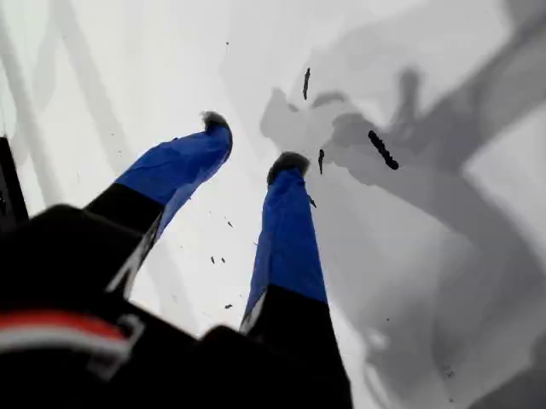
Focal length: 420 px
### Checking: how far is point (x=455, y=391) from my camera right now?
0.160 m

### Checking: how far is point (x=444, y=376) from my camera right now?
0.162 m

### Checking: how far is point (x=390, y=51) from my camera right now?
0.143 m

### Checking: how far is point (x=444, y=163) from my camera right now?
0.140 m

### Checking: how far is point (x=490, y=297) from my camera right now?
0.142 m

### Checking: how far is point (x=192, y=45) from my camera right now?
0.210 m

